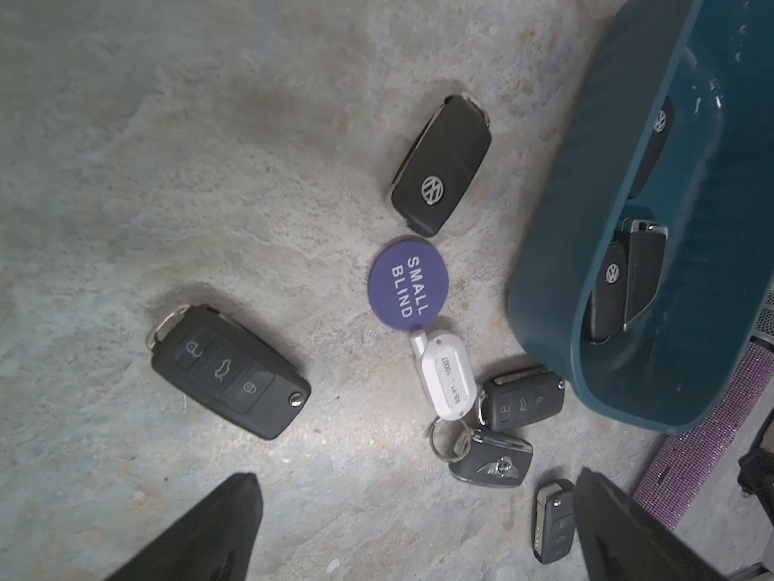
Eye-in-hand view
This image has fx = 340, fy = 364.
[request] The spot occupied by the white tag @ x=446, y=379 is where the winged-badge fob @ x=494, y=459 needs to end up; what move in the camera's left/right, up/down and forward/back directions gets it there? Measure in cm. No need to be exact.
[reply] 3 cm left, 5 cm up and 2 cm back.
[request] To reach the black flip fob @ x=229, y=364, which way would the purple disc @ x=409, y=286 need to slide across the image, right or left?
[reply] Left.
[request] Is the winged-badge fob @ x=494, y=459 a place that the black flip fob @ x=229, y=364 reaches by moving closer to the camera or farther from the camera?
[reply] Farther.
